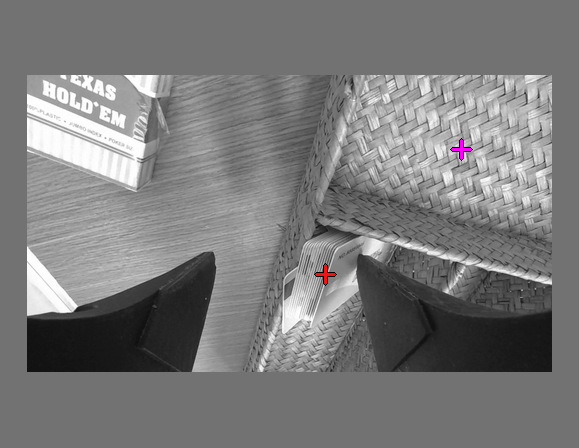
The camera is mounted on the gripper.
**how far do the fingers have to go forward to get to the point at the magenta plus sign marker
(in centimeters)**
6.1 cm.

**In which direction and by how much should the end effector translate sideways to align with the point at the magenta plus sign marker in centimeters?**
11.2 cm to the right.

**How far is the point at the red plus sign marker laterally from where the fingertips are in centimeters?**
2.1 cm to the right.

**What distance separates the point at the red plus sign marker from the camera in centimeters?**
13.3 cm.

